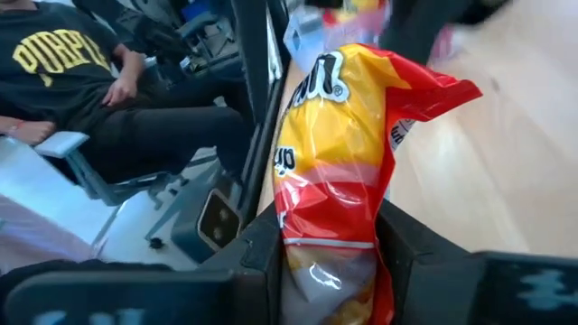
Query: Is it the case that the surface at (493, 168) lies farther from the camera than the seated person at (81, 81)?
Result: No
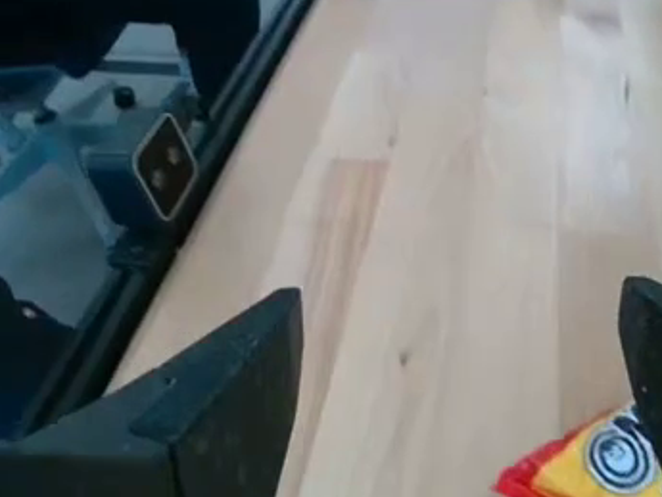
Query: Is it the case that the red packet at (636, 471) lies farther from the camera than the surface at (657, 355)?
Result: Yes
